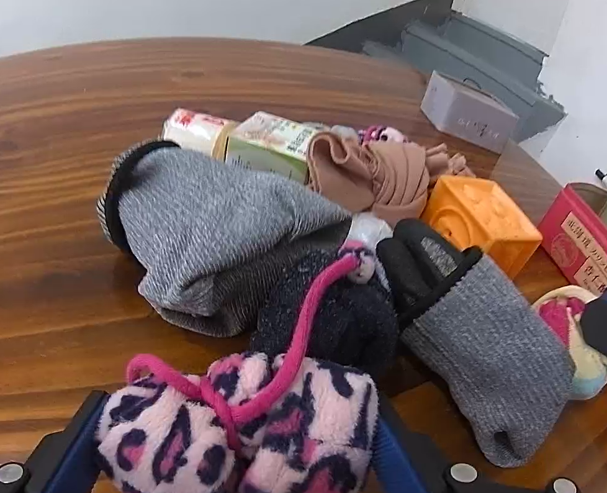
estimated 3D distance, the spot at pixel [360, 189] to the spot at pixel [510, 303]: 0.095m
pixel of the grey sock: [225, 223]
